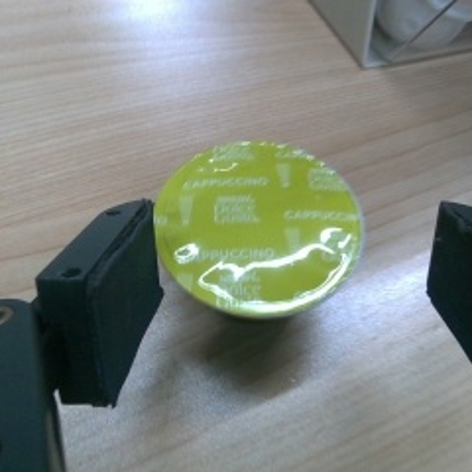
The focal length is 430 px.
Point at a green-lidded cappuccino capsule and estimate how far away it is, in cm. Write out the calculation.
Pixel: (260, 221)
Opposite edges: (156, 230), (362, 230)
Apparent size = 362 − 156 = 206 px
Actual size ≈ 5.1 cm
Distance = focal length × actual size / apparent size = 430 × 5.1 / 206 = 10.6 cm
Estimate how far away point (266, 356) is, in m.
0.126
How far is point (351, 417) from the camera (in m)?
0.119
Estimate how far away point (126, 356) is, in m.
0.083
